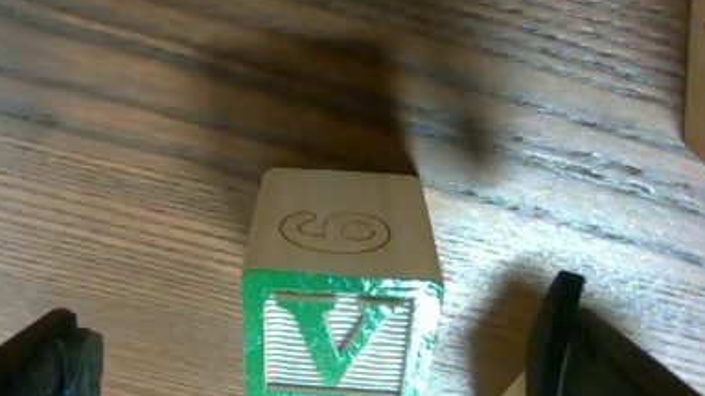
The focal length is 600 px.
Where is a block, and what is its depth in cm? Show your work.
Position in the image: (343, 277)
Opposite edges: (243, 285), (441, 297)
Span in the image = sqrt((441 - 243)^2 + (297 - 285)^2) = 198 px
Actual span ≈ 2.9 cm
Depth = focal length * actual span / span in the image = 600 * 2.9 / 198 = 8.8 cm
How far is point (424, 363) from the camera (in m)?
0.093
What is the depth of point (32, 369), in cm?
7.6
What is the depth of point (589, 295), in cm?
12.2
